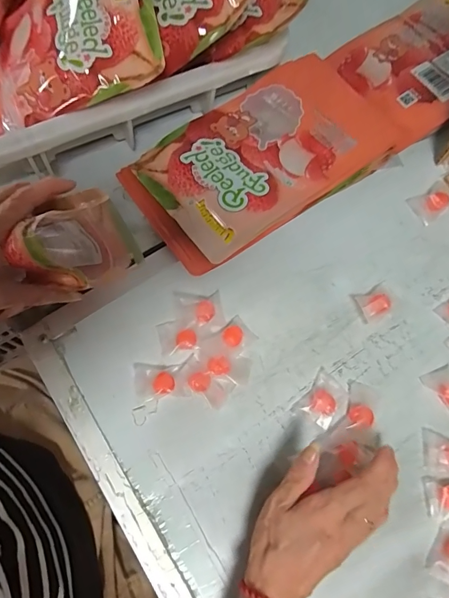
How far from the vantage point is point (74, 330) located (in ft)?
1.27

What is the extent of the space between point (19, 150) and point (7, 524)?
1.087 feet

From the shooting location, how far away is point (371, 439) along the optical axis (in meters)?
0.36

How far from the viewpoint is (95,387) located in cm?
36.8

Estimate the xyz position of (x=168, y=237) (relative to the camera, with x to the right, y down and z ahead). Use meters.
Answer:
(-0.060, -0.065, 0.418)

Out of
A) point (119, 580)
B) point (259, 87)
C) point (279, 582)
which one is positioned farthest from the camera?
point (259, 87)

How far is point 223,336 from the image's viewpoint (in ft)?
1.25

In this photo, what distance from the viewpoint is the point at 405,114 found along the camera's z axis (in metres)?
0.45

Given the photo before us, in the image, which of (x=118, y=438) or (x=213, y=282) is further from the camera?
(x=213, y=282)

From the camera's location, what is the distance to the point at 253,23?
410 mm

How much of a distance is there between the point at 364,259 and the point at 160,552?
1.140 ft

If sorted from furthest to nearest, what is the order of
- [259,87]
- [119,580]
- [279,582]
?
[259,87] > [119,580] > [279,582]

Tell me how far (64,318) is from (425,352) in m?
0.37

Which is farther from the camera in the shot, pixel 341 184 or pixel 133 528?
pixel 341 184

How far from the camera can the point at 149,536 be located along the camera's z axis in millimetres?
326

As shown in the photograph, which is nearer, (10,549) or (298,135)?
(10,549)

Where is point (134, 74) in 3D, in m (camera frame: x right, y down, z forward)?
(-0.081, -0.200, 0.355)

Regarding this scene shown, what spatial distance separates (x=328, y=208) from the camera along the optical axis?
0.44m

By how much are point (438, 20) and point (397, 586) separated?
614mm

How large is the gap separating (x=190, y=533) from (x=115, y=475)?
0.274 ft

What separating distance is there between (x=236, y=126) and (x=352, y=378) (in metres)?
0.30

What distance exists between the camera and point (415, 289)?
0.42 metres

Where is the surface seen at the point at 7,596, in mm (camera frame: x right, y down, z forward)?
(-156, 213, 259)
